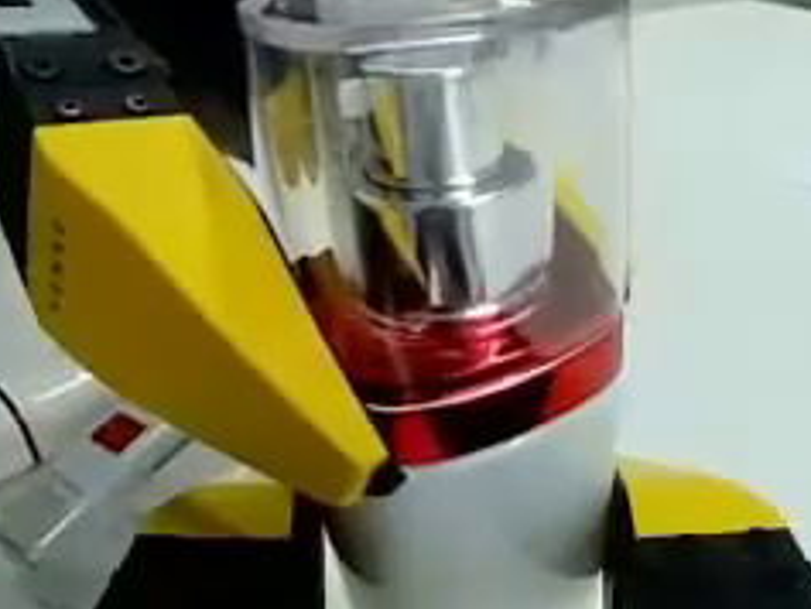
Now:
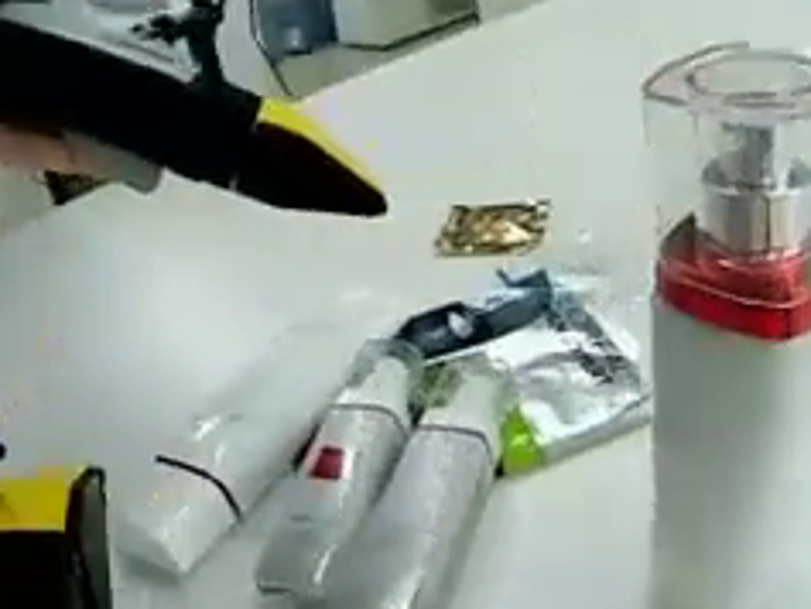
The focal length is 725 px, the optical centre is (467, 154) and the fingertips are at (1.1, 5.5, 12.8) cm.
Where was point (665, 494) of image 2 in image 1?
[371, 606]
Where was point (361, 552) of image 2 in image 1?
[95, 535]
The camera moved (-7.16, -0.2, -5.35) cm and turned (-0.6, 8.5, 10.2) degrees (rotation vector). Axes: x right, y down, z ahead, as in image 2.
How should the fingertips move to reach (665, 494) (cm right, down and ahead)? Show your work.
Same point in image 1: (371, 606)
Lens distortion: too large to triangulate
Estimated depth ~ 17.1 cm
Right of the camera ~ 5.2 cm
Down from the camera ~ 9.0 cm
Offset = (right, down, depth) - fingertips = (5.2, 9.0, 17.1) - (1.1, 5.5, 12.8) = (4.1, 3.5, 4.3) cm
Between the fingers? no
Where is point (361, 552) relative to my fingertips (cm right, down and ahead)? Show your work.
Same point in image 1: (95, 535)
Lens distortion: too large to triangulate
Estimated depth ~ 19.9 cm
Right of the camera ~ -3.3 cm
Down from the camera ~ 12.4 cm
Offset = (right, down, depth) - fingertips = (-3.3, 12.4, 19.9) - (1.1, 5.5, 12.8) = (-4.4, 6.9, 7.1) cm
Between the fingers? no
